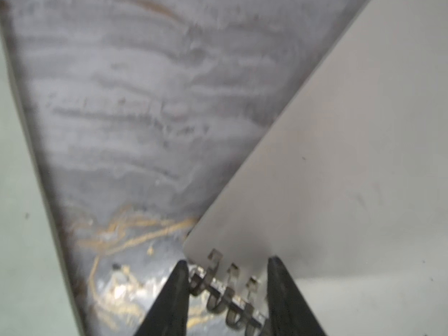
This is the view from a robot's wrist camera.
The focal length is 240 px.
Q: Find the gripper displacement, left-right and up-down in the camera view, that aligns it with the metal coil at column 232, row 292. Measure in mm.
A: 0 mm left, 8 mm down
